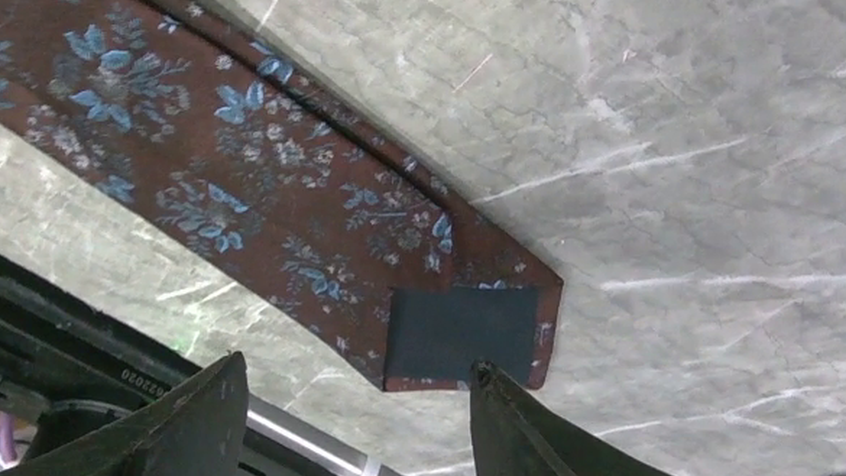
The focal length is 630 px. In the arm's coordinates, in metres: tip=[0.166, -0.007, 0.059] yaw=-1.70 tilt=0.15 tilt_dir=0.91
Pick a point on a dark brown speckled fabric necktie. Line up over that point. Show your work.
Dark brown speckled fabric necktie: pixel (54, 35)
Spot straight below the gripper: (380, 247)
Gap right in the image ≈ -0.071 m
Gap up in the image ≈ 0.061 m
Image right, in the arm's axes = (cos(yaw), sin(yaw)) = (cos(-1.70), sin(-1.70)) = (-0.129, -0.992)
Image up, in the arm's axes = (-sin(yaw), cos(yaw)) = (0.992, -0.129)
Move = gap right · image right + gap up · image up = -0.071 · (-0.129, -0.992) + 0.061 · (0.992, -0.129) = (0.070, 0.063) m
New position = tip + move = (0.166, -0.007) + (0.070, 0.063) = (0.236, 0.056) m
Distance to move = √(0.070² + 0.063²) = 0.094 m
Lined up before moving (within 0.02 m)? 0.094 ≥ 0.02, so no
